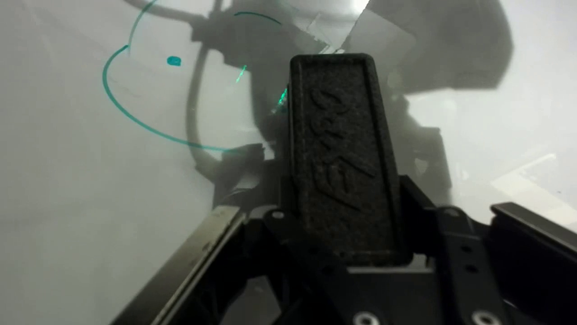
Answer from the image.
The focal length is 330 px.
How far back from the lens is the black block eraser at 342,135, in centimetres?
16 cm or so.
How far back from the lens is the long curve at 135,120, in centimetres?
21 cm or so.
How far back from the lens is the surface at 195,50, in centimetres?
24 cm or so.
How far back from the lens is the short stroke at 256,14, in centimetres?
27 cm or so.
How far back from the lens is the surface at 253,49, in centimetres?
25 cm or so.
